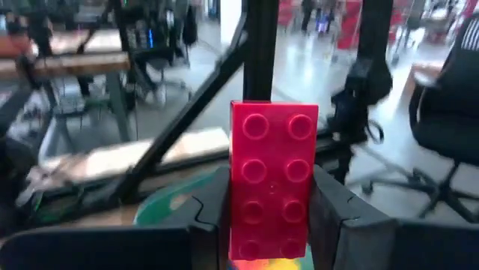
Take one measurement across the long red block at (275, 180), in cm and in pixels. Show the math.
Physical size ≈ 3.0 cm
Edge pixels: (231, 180), (311, 181)
Size in pixels = √((311 - 231)² + (181 - 180)²) = 80 px
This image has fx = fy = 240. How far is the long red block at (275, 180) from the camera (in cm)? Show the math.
Distance = focal length · physical size / size in pixels = 240 · 3.0 / 80 = 9.0 cm
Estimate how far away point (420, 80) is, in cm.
115.0
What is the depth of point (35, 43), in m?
1.20
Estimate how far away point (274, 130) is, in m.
0.09
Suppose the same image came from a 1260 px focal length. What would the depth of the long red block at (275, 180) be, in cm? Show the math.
Distance = focal length · physical size / size in pixels = 1260 · 3.0 / 80 = 47.2 cm
